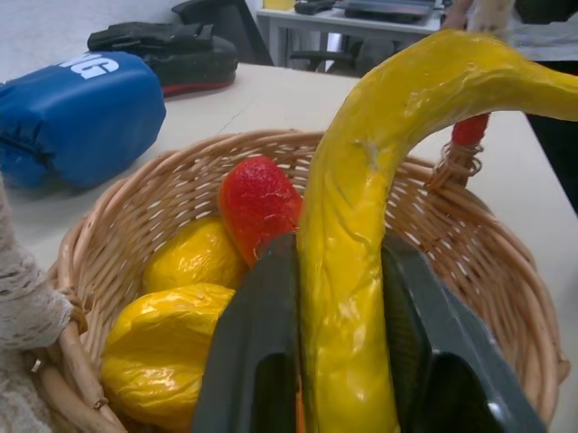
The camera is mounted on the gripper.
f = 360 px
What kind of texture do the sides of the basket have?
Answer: Woven, like wicker
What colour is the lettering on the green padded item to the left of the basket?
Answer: The item is blue, with white lettering.
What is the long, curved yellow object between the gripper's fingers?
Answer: A banana, probably artificial
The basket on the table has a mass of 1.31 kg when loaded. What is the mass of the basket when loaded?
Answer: The loaded basket has a mass of 1.31 kg.
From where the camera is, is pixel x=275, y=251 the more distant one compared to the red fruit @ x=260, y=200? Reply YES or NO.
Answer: NO
